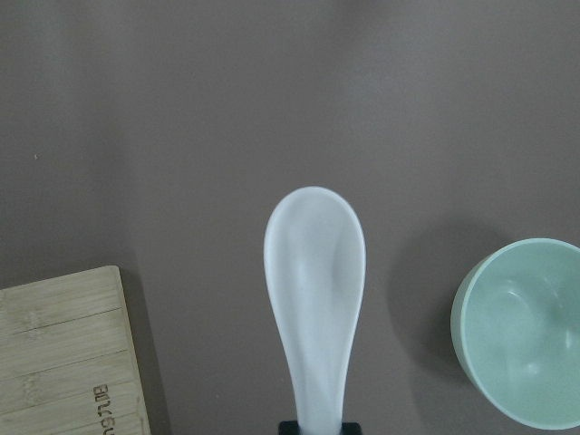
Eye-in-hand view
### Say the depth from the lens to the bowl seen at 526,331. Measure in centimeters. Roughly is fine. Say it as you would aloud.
thirty-five centimetres

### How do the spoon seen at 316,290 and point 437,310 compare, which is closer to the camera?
the spoon seen at 316,290

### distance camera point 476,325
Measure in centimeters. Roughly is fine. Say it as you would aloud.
thirty-four centimetres

